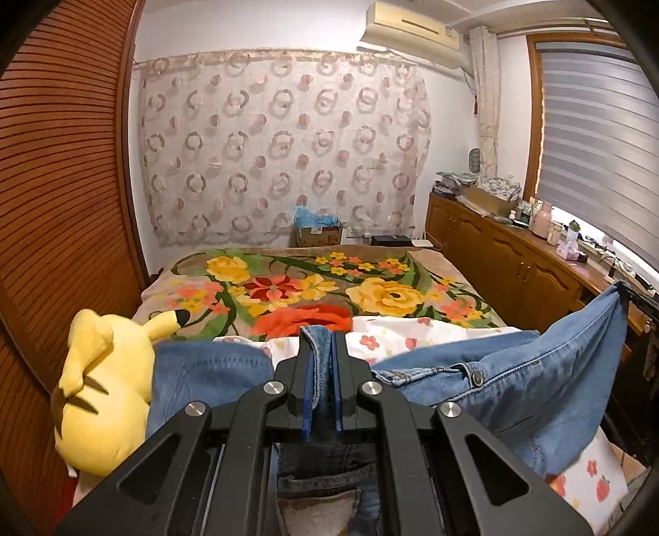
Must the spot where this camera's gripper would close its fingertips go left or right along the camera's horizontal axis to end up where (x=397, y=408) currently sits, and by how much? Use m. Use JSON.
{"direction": "right", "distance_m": 0.022}

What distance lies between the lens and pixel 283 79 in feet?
4.339

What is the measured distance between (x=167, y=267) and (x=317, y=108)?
1.381 metres

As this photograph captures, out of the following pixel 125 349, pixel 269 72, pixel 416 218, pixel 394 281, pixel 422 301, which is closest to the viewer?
pixel 125 349

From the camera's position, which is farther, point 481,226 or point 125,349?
point 481,226

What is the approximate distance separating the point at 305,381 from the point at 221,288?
2.925 ft

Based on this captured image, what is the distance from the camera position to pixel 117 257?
0.699 metres

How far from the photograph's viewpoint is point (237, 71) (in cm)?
122.1

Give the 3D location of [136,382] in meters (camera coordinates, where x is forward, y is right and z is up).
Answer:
(0.370, -0.369, -0.206)

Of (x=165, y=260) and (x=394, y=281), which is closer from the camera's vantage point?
(x=394, y=281)

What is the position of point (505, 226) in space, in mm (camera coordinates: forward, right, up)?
(1246, 1104, 312)

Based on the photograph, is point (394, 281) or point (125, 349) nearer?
point (125, 349)

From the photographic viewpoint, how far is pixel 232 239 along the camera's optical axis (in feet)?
5.899

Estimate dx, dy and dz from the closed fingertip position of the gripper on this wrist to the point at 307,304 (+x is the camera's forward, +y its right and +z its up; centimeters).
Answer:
(72.6, -5.7, -5.4)

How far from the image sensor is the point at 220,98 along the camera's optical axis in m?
1.299

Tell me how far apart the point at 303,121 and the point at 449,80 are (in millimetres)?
1315

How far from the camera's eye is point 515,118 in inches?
48.09

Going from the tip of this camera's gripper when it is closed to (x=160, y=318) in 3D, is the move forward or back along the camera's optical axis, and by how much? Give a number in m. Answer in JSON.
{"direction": "forward", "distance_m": 0.392}

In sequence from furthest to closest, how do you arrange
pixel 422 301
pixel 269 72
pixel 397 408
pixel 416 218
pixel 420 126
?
pixel 416 218 → pixel 420 126 → pixel 269 72 → pixel 422 301 → pixel 397 408

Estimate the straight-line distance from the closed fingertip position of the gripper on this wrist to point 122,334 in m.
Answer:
0.504

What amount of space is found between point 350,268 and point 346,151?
101.3 centimetres

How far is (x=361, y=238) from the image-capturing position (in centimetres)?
189.6

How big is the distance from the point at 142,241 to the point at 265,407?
2.144m

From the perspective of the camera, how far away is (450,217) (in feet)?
5.659

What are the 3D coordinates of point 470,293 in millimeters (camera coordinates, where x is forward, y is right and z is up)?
(976, 637, -67)

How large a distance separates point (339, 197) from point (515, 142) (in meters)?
1.488

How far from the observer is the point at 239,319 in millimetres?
749
